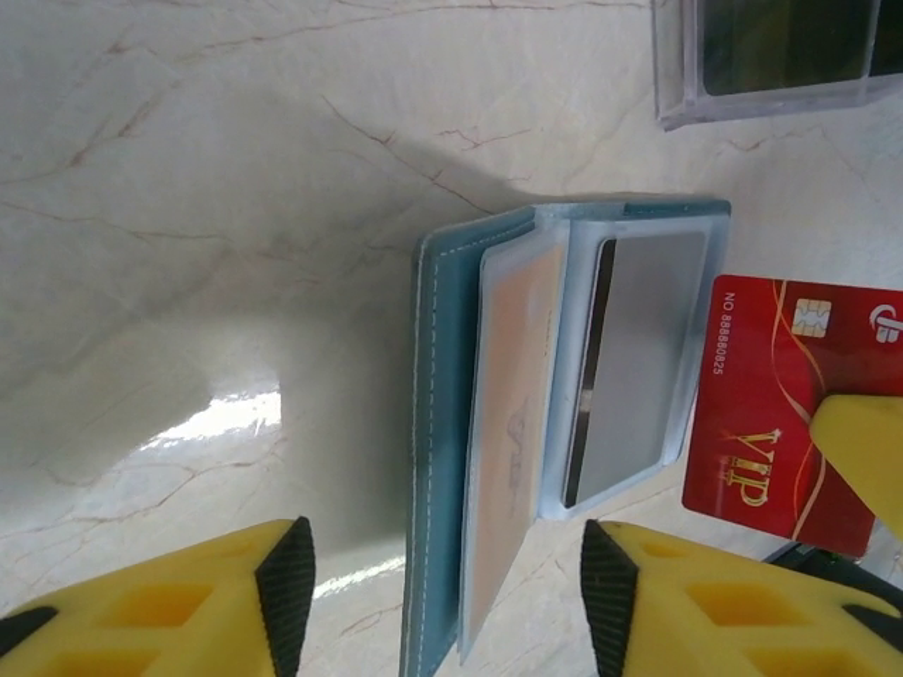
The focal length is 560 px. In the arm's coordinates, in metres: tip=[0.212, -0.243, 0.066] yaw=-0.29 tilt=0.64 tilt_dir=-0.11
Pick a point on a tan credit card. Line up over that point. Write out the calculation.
Tan credit card: pixel (522, 296)
Spot straight below the gripper: (405, 510)
Offset right in the image ~ 0.035 m
Offset up in the image ~ 0.033 m
Image right, in the arm's axes = (cos(yaw), sin(yaw)) = (cos(-0.29), sin(-0.29)) = (0.958, -0.286)
Image up, in the arm's axes = (-sin(yaw), cos(yaw)) = (0.286, 0.958)
Move = offset right * image right + offset up * image up = 0.035 * (0.958, -0.286) + 0.033 * (0.286, 0.958) = (0.043, 0.022) m
New position = tip + move = (0.212, -0.243) + (0.043, 0.022) = (0.255, -0.221) m
Distance to move = sqrt(0.043**2 + 0.022**2) = 0.048 m
Lined up already (within 0.02 m)? 0.048 >= 0.02, so no
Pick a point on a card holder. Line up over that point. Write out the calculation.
Card holder: pixel (446, 374)
Spot straight below the gripper: (405, 510)
Offset right in the image ~ 0.008 m
Offset up in the image ~ 0.025 m
Image right, in the arm's axes = (cos(yaw), sin(yaw)) = (cos(-0.29), sin(-0.29)) = (0.958, -0.286)
Image up, in the arm's axes = (-sin(yaw), cos(yaw)) = (0.286, 0.958)
Move = offset right * image right + offset up * image up = 0.008 * (0.958, -0.286) + 0.025 * (0.286, 0.958) = (0.015, 0.022) m
New position = tip + move = (0.212, -0.243) + (0.015, 0.022) = (0.227, -0.221) m
Distance to move = sqrt(0.015**2 + 0.022**2) = 0.027 m
Lined up already (within 0.02 m)? 0.027 >= 0.02, so no
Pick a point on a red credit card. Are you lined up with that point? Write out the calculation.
Red credit card: pixel (788, 344)
Spot straight below the gripper: (405, 510)
Offset right in the image ~ 0.128 m
Offset up in the image ~ 0.007 m
Image right, in the arm's axes = (cos(yaw), sin(yaw)) = (cos(-0.29), sin(-0.29)) = (0.958, -0.286)
Image up, in the arm's axes = (-sin(yaw), cos(yaw)) = (0.286, 0.958)
Move = offset right * image right + offset up * image up = 0.128 * (0.958, -0.286) + 0.007 * (0.286, 0.958) = (0.125, -0.030) m
New position = tip + move = (0.212, -0.243) + (0.125, -0.030) = (0.337, -0.273) m
Distance to move = sqrt(0.125**2 + (-0.030)**2) = 0.129 m
Lined up (within 0.02 m)? 0.129 >= 0.02, so no
